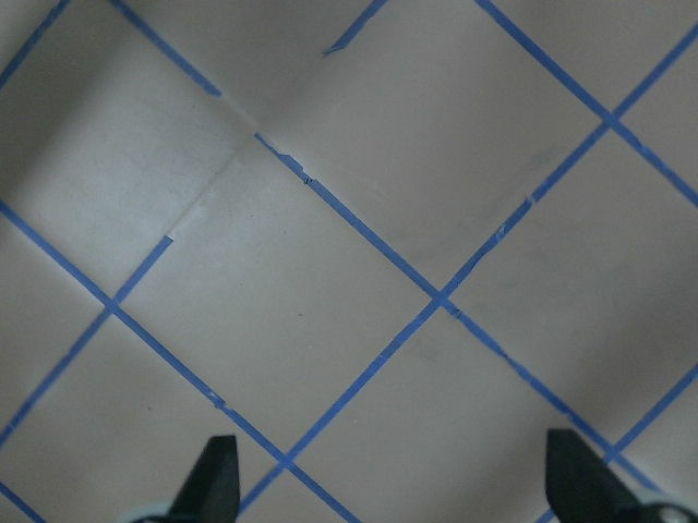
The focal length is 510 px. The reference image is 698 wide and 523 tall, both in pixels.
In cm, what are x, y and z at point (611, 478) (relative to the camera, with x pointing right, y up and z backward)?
(6.0, -5.0, -11.7)

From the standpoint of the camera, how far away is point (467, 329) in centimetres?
51.6

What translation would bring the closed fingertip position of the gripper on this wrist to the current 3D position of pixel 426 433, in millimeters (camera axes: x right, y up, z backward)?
(67, -121, -368)

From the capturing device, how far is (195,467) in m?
0.126

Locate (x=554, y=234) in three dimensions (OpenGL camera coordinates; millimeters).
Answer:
(201, 27, -502)

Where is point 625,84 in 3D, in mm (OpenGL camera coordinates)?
(264, 171, -486)

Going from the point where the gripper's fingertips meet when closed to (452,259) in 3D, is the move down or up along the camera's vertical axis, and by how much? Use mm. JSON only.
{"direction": "up", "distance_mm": 59}

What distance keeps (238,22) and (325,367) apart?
1.184 feet

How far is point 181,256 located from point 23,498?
0.334 metres

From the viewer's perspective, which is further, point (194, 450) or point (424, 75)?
point (194, 450)

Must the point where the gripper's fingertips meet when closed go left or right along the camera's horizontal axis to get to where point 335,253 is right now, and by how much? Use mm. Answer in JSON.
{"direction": "left", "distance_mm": 28}

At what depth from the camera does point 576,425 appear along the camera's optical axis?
517 mm

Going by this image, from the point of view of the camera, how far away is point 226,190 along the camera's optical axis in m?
0.520

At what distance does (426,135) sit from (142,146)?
291mm

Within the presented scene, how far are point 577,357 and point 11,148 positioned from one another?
2.049 feet

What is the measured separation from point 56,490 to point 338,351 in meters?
0.356

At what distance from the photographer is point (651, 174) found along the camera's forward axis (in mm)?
491

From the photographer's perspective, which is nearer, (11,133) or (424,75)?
(424,75)

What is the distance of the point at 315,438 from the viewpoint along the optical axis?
21.12 inches

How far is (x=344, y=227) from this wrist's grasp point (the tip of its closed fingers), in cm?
36.8

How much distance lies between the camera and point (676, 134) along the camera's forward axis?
486mm

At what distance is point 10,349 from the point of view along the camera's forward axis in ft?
1.806

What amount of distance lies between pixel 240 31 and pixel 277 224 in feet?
0.644

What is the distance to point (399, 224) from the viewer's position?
511mm
